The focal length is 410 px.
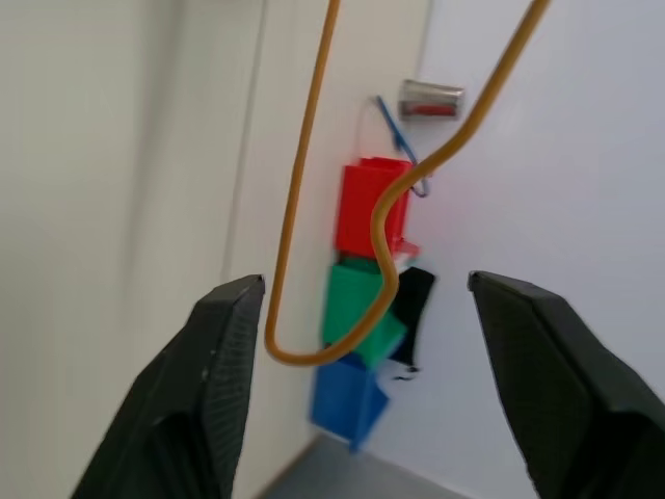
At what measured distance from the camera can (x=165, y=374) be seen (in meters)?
0.064

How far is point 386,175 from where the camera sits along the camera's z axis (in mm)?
462

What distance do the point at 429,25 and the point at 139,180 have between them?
59.0 centimetres

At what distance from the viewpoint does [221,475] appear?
0.221ft

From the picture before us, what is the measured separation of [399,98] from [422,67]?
8.8 centimetres

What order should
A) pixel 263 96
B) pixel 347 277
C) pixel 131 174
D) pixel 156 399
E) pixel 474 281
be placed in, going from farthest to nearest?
pixel 347 277, pixel 263 96, pixel 131 174, pixel 474 281, pixel 156 399

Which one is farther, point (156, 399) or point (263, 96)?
point (263, 96)

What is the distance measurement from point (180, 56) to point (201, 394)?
9.27 inches

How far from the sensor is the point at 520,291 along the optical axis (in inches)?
3.21

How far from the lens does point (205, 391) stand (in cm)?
6.2

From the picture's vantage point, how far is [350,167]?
48.9 cm

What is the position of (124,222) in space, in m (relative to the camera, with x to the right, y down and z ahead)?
(-0.116, -0.015, 0.232)

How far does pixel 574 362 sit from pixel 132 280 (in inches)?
9.48

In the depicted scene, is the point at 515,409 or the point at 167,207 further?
the point at 167,207

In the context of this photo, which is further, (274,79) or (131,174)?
(274,79)

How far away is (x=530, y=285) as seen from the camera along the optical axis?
8.8cm

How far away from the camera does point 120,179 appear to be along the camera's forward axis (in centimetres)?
22.3

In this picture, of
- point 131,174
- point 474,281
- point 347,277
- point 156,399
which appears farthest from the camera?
point 347,277

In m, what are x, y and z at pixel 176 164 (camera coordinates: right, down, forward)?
(-0.096, -0.053, 0.256)

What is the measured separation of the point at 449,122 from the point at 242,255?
44.8cm

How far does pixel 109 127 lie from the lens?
0.690ft

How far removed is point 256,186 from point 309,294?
186 millimetres

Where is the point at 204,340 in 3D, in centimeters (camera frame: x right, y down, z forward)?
(-2.1, 1.6, 7.0)
